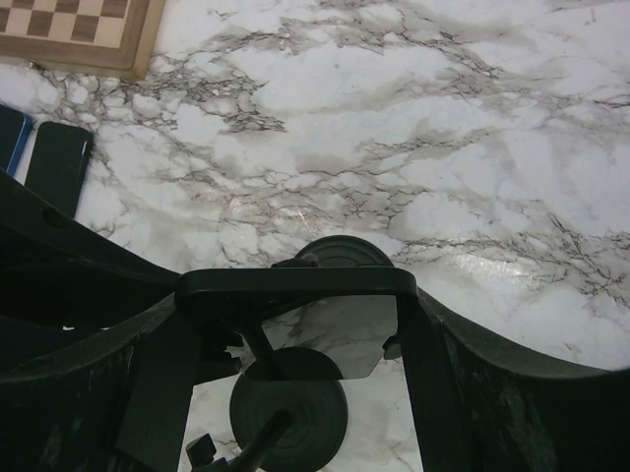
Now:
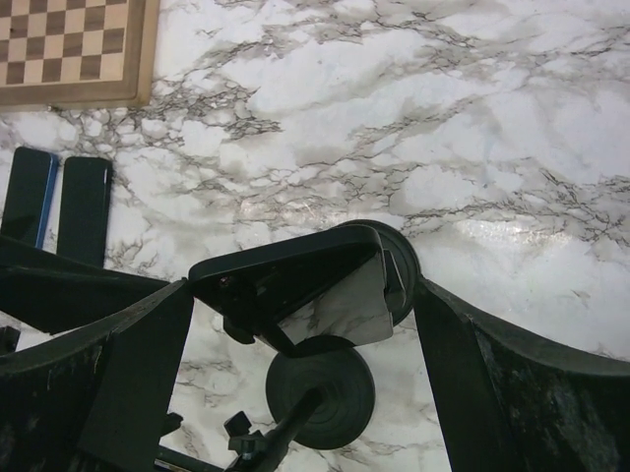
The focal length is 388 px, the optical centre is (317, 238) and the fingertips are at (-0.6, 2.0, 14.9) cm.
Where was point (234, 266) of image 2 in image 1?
[241, 286]
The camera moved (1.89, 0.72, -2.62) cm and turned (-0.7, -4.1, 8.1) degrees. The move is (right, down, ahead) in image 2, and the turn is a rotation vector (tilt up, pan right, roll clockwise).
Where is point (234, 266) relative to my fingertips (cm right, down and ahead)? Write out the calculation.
In image 1: (241, 286)
Lens distortion: small
Corrected for the turn = (241, 286) rotated by (0.7, 4.1, -8.1) degrees = (277, 289)
Shift in x = 277 − 234 = 43 px
Pixels from centre = 277 − 317 = -40 px
Depth = (focal length × move right − pixels from centre × move ahead) ÷ shift = (388 × 1.89 − (-40) × (-2.62)) ÷ 43 = (733.32 − 104.8) ÷ 43 = 628.52 ÷ 43 = 14.6 cm
Right of the camera = (x − centre x) × depth ÷ focal length = (234 − 317) × 14.6 ÷ 388 = -3.1 cm
Down from the camera = (y − centre y) × depth ÷ focal length = (266 − 238) × 14.6 ÷ 388 = 1.1 cm
Offset = (right, down, depth) − fingertips = (-3.1, 1.1, 14.6) − (-0.6, 2.0, 14.9) = (-2.5, -0.9, -0.3) cm
Between the fingers? maybe
